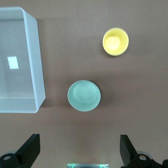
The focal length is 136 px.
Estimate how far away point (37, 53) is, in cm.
46.9
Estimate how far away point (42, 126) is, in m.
0.590
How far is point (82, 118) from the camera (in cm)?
57.3
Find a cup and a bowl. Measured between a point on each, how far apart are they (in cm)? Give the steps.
Cup: pixel (115, 41), depth ≈ 48.3 cm
Bowl: pixel (84, 95), depth ≈ 54.0 cm
Offset in the image plane ≈ 22.7 cm
Depth offset = 54.0 - 48.3 = 5.7 cm
Straight-line distance = √(offset in the image plane² + depth offset²) = √(22.7² + 5.7²) = 23.4 cm
